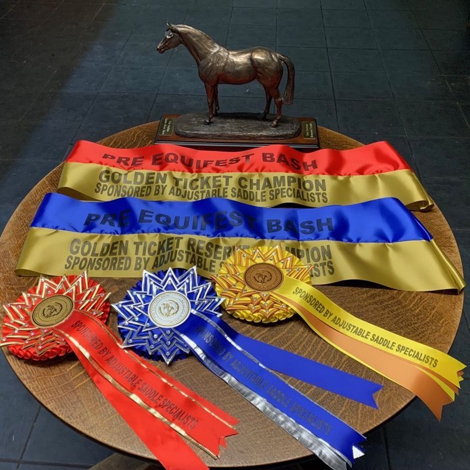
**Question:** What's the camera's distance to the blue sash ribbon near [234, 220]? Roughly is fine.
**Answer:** about 1.3 m

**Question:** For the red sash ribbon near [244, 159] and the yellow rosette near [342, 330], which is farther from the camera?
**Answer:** the red sash ribbon

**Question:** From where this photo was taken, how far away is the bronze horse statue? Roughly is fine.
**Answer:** about 1.4 m

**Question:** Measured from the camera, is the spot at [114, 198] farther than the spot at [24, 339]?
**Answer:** yes

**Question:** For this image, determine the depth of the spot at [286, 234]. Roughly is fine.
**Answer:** about 1.2 m

